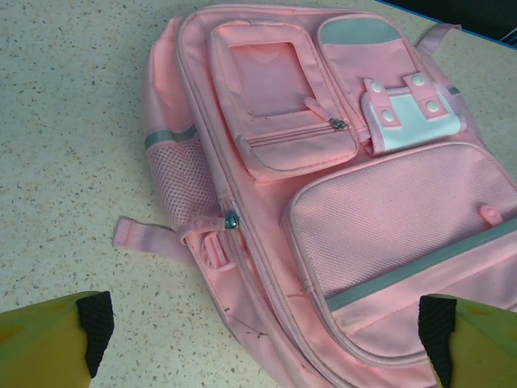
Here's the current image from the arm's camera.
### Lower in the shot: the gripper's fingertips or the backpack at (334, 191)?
the gripper's fingertips

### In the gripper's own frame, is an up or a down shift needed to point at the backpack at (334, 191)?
down

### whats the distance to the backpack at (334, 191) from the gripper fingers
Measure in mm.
177

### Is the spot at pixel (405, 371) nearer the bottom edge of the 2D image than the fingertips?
yes

